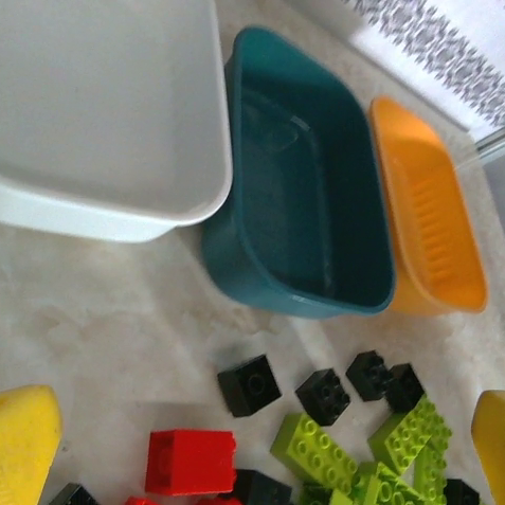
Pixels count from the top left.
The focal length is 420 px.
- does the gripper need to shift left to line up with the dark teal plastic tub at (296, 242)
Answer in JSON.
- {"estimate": false}
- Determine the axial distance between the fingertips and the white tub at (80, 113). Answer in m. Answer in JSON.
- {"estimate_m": 0.23}
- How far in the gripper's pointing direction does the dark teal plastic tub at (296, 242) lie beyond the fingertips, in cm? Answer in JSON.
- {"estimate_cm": 28}
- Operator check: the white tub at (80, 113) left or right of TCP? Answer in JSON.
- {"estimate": "left"}
